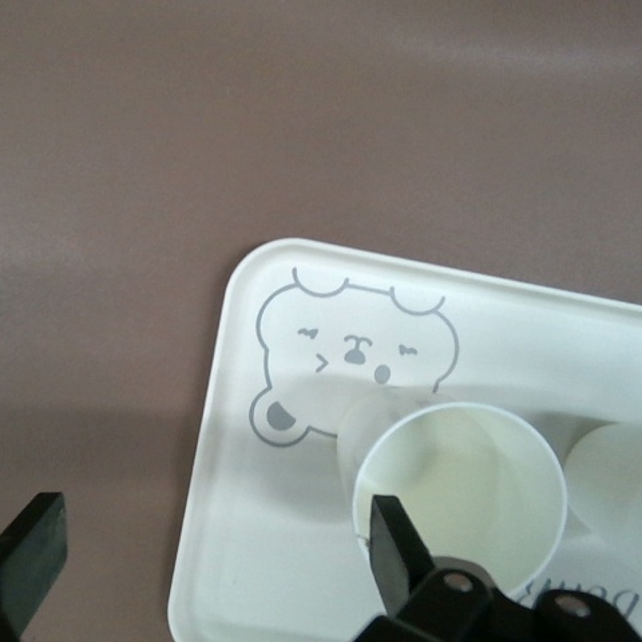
[request] which way do i move the gripper sideways to get away from the cup at (618,475)?
[reply] Left.
[request] is the tray at (324,321) right of your jaws?
[reply] Yes.
[request] Does a forward translation of 10cm carry the gripper's fingertips past the point level with the cup at (618,475)?
[reply] Yes.
[request] Looking at this image, if the gripper moves 20cm forward, will the fingertips stop short of the tray at (324,321)?
[reply] No.
